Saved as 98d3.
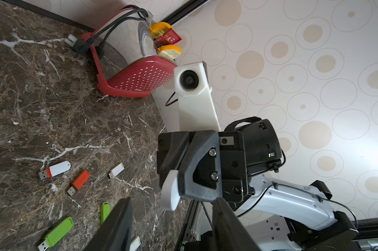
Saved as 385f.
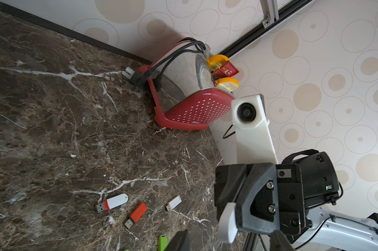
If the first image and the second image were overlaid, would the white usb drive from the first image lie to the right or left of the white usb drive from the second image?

left

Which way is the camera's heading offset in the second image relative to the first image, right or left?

left

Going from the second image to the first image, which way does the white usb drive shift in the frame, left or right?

left

